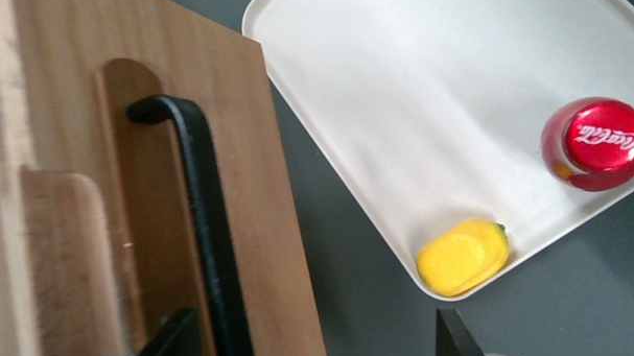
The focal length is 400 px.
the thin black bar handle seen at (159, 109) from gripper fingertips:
9.7cm
